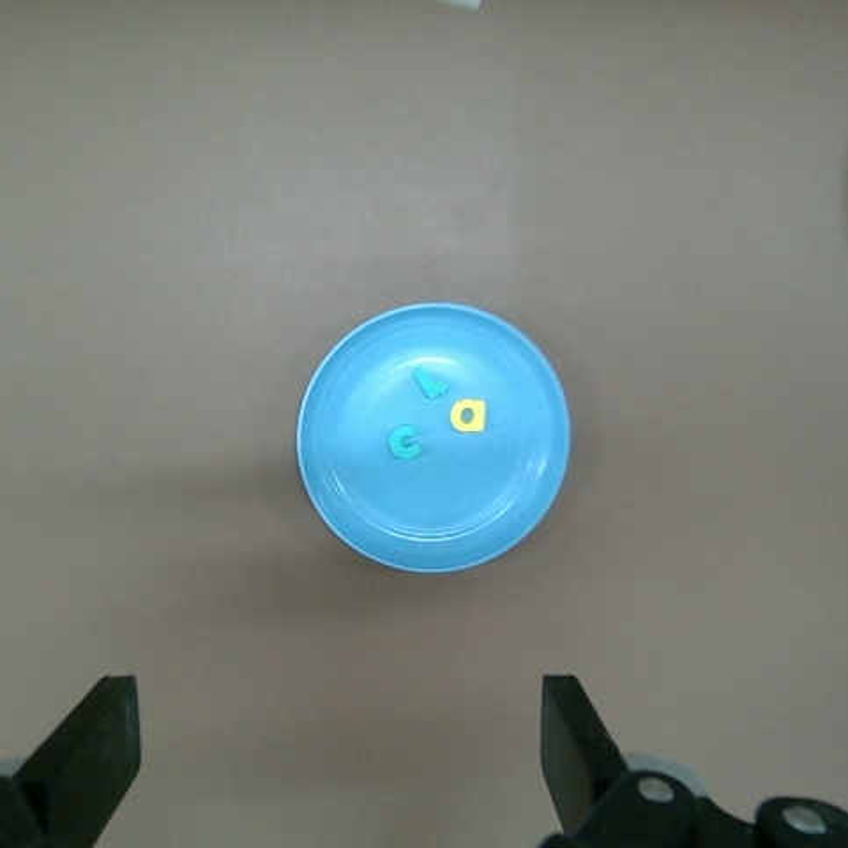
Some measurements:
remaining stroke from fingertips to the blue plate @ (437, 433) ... 13.9in.
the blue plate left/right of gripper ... Right.
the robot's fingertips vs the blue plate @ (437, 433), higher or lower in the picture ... Lower.
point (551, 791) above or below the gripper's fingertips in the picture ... Below.
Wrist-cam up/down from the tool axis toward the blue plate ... Up.
